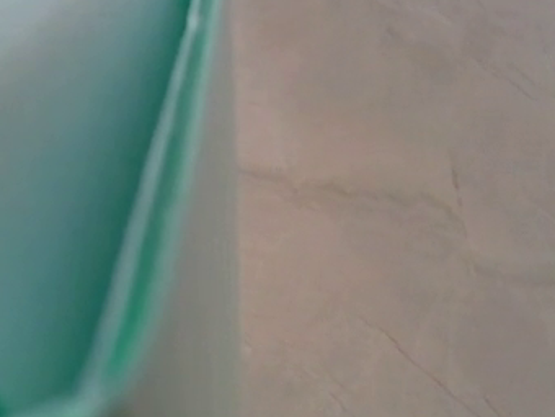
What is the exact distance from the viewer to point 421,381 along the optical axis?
0.797 feet

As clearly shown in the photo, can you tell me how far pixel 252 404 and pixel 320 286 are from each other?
56 millimetres

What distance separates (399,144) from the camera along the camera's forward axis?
298mm

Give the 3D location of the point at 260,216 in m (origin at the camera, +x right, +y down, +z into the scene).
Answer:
(-0.008, 0.004, 0.294)

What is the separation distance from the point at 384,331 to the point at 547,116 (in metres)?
0.118

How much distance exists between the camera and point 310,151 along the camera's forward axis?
30.6 centimetres

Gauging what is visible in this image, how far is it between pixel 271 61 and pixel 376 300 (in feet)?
0.470

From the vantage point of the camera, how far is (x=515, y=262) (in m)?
0.260

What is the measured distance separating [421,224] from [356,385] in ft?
0.241

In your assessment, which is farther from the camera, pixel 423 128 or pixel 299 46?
pixel 299 46

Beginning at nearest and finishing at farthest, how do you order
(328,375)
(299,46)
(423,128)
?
1. (328,375)
2. (423,128)
3. (299,46)

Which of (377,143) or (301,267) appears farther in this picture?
(377,143)

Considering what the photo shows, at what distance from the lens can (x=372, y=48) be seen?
330mm

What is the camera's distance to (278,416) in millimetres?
247

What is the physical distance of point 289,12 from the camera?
35.5cm

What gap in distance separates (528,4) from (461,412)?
197mm

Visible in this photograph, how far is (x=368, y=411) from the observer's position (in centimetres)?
24.1

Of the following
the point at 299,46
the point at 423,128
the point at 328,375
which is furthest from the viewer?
the point at 299,46

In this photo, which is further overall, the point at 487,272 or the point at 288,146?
the point at 288,146

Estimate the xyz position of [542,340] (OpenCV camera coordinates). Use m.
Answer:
(0.097, 0.049, 0.243)

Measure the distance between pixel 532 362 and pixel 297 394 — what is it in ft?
0.285

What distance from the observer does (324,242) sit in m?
0.281

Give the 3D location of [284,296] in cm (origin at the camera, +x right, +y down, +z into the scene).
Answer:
(0.3, 3.8, 27.2)
